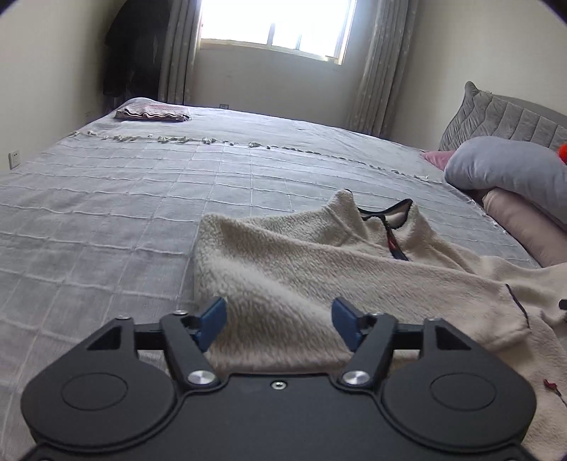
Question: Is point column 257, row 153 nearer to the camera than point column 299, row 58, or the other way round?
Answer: Point column 257, row 153 is closer.

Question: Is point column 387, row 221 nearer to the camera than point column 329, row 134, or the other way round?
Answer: Point column 387, row 221 is closer.

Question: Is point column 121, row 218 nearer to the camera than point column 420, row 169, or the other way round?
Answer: Point column 121, row 218 is closer.

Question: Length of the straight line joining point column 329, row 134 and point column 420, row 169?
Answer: They're about 17.7 in apart.

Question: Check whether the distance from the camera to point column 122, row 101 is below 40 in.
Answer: No.

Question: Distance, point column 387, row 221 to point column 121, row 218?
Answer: It's about 16.9 in.

